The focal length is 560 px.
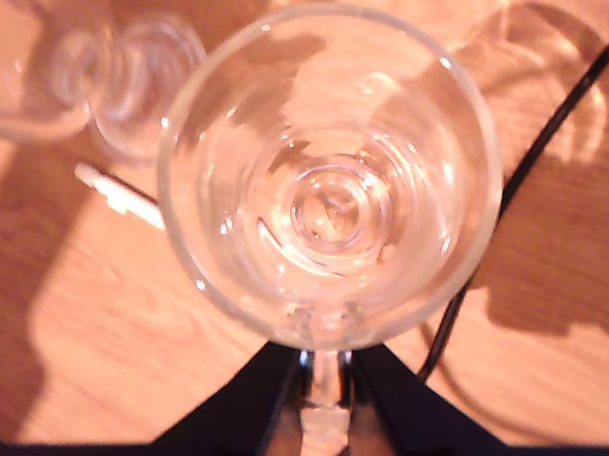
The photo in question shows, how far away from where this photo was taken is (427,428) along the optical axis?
3.26 inches

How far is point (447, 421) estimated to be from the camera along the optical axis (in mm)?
85

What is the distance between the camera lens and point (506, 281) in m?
0.209

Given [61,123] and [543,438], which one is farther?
[61,123]

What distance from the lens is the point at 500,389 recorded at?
21.4 centimetres

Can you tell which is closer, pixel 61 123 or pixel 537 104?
pixel 537 104

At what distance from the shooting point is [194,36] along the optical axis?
0.243 meters

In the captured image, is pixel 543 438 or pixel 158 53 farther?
pixel 158 53

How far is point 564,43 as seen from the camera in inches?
7.63

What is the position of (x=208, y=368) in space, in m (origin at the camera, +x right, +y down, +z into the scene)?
(-0.043, 0.064, 0.258)

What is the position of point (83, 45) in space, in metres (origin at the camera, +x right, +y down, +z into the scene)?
(-0.103, -0.085, 0.263)

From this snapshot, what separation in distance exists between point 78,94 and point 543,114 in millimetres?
204

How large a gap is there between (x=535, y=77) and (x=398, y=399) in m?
0.150

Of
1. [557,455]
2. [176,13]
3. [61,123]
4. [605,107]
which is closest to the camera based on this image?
[557,455]

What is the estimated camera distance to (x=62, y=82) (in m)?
0.269

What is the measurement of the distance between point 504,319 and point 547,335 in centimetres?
1.6

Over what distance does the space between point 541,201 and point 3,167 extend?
252 millimetres

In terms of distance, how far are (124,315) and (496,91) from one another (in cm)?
19.2

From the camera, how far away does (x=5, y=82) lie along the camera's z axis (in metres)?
0.281

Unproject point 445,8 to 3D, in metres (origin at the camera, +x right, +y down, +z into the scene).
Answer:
(0.052, -0.082, 0.206)

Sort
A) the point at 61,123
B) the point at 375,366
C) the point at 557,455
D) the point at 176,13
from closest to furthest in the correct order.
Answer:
the point at 557,455
the point at 375,366
the point at 176,13
the point at 61,123

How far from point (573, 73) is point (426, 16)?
5.6 centimetres

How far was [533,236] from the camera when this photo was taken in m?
0.204
